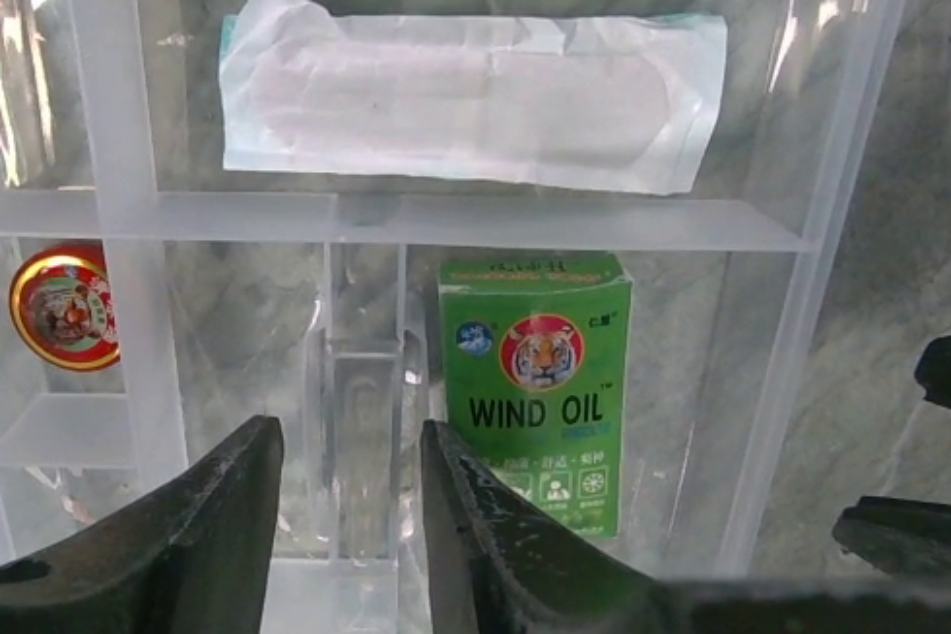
For the round red-and-gold tin at [61, 289], the width is 2.1 cm.
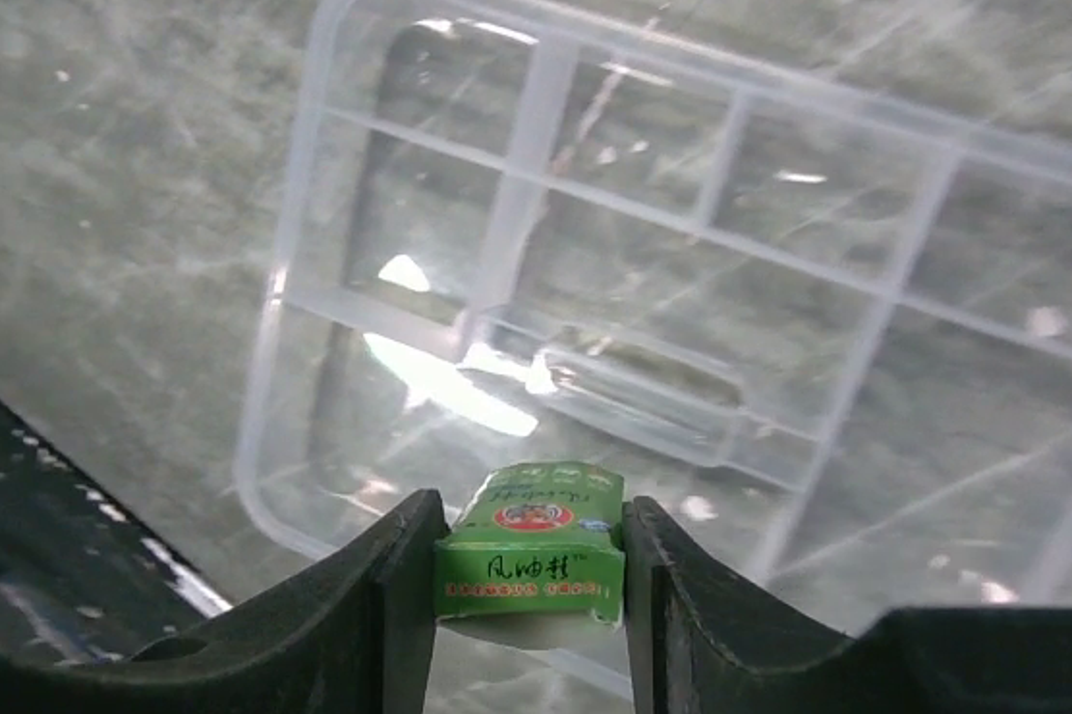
For the green packet at [534, 547], the width is 2.8 cm.
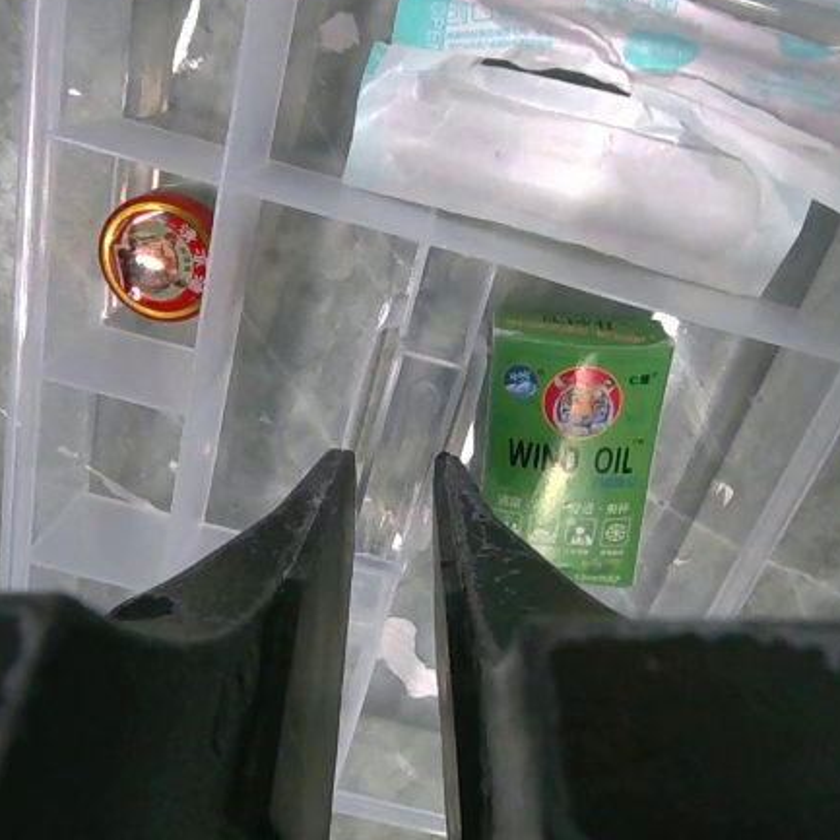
For the white pouch at [544, 156], the width is 2.8 cm.
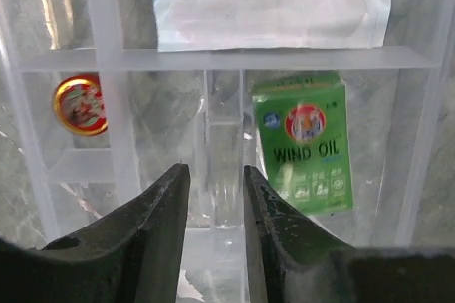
For the green Wind Oil carton at [302, 109], the width is 3.3 cm.
